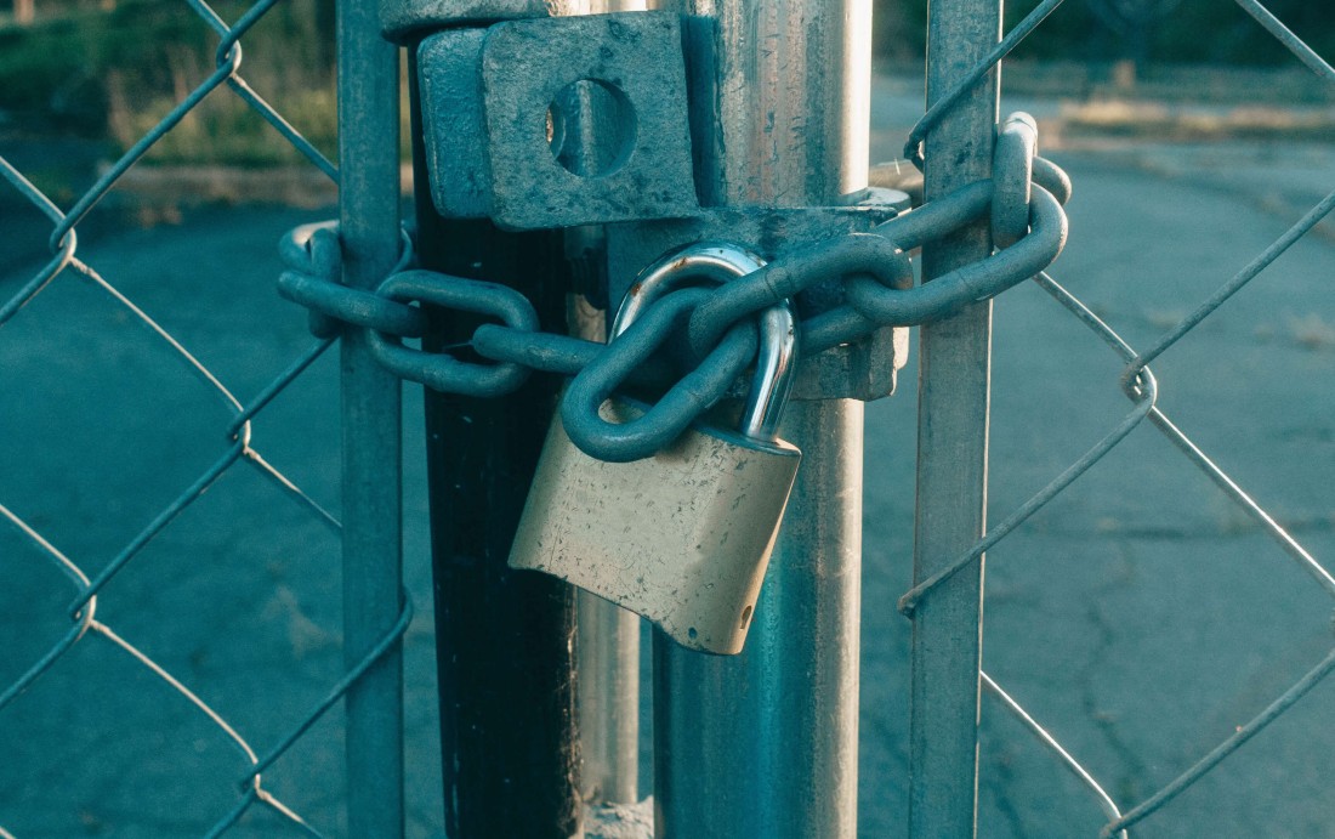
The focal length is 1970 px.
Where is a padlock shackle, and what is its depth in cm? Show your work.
Pixel: (770, 323)
Opposite edges: (666, 255), (788, 394)
Size in pixels = √((788 - 666)² + (394 - 255)²) = 185 px
Actual size ≈ 3.7 cm
Distance = focal length · actual size / size in pixels = 1970 · 3.7 / 185 = 39.4 cm
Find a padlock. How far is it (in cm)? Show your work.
Pixel: (675, 493)
Opposite edges: (630, 610), (755, 256)
Size in pixels = √((755 - 630)² + (610 - 256)²) = 375 px
Actual size ≈ 7.4 cm
Distance = focal length · actual size / size in pixels = 1970 · 7.4 / 375 = 38.9 cm
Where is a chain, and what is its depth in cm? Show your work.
Pixel: (696, 311)
Opposite edges: (317, 333), (1064, 242)
Size in pixels = √((1064 - 317)² + (333 - 242)²) = 753 px
Actual size ≈ 14.9 cm
Distance = focal length · actual size / size in pixels = 1970 · 14.9 / 753 = 39.0 cm
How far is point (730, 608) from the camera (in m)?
0.388
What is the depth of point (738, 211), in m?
0.401
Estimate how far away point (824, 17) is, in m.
0.396
